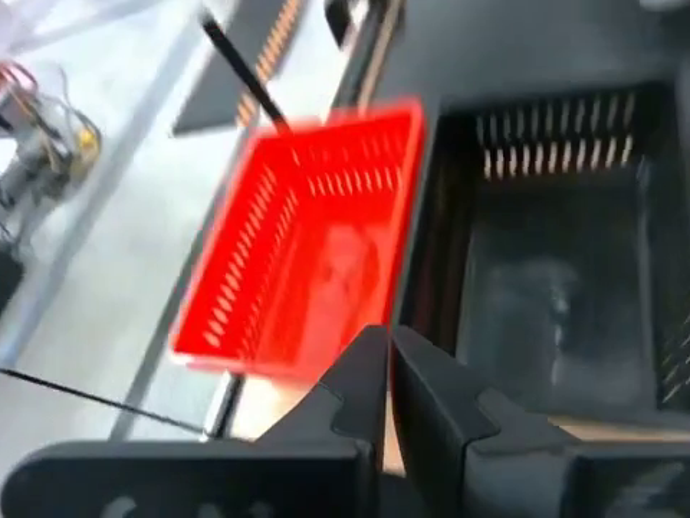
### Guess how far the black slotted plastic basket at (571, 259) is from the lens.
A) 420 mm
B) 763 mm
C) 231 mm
C)

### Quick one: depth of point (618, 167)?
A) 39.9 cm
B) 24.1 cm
B)

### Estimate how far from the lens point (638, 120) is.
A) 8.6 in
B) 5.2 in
A)

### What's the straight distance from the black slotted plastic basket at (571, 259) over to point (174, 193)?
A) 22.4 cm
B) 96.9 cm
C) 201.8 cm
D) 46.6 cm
C)

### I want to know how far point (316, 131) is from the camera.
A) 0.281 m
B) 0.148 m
A)

